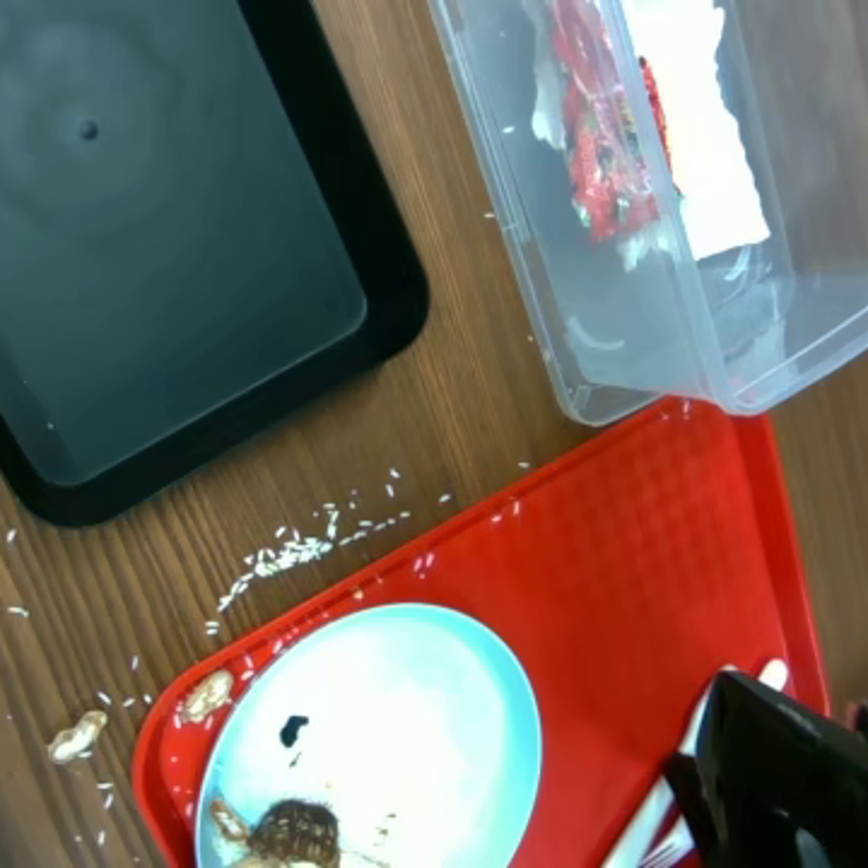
i need the depth for the light blue plate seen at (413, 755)
A) 39.2cm
B) 22.8cm
Answer: A
Could you work out how far sideways the hand needs to shift to line up with the light blue plate?
A) right: 4.4cm
B) left: 4.4cm
Answer: A
Is the red tray seen at (623, 565) positioned less than 100cm from the arm's fingertips?
A) Yes
B) No
Answer: A
Robot, how far forward along the tool axis is the black tray seen at (210, 203) from your fingertips?
A) 27.4cm
B) 115.8cm
C) 56.3cm
Answer: A
Exercise: find the lateral displacement from the fingertips to the black tray seen at (210, 203).
A) right: 4.9cm
B) left: 4.9cm
Answer: B
Give the vertical distance between the gripper's pointing direction and the black tray seen at (210, 203) in the hand-mounted camera view. Answer in cm.
Answer: Up: 1.4cm
